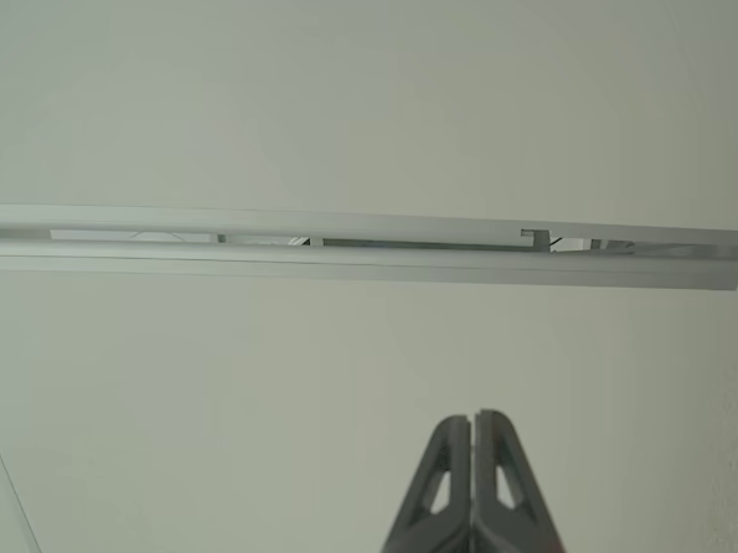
From this vantage point, how far off is the spot at x=593, y=206 (m)? Round it.
Answer: 0.68 metres.
how far away is the spot at x=459, y=352 from the camera in this shot
Give it in m. Round it.
Answer: 0.77 metres.
the spot at x=55, y=238 further than 0.4 metres from cam
Answer: Yes.
Is the spot at x=92, y=273 in excess of 2 metres from the lens?
Answer: No.
Estimate depth: the spot at x=656, y=53. Give it in m. Round it.
Answer: 0.61 metres.
